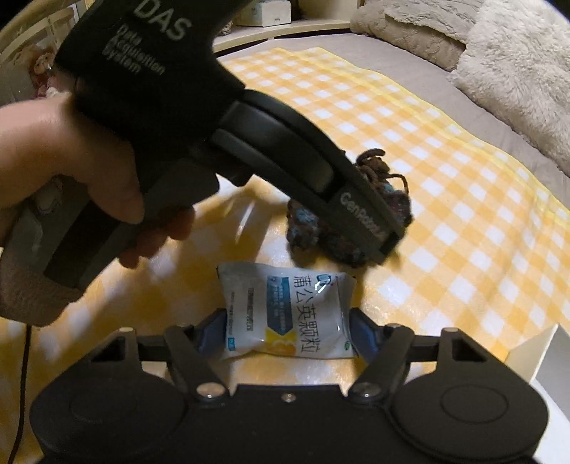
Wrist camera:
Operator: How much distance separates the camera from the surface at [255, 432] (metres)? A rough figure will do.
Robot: 0.04 m
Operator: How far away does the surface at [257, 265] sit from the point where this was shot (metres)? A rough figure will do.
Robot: 0.14 m
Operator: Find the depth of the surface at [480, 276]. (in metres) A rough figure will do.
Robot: 0.17 m
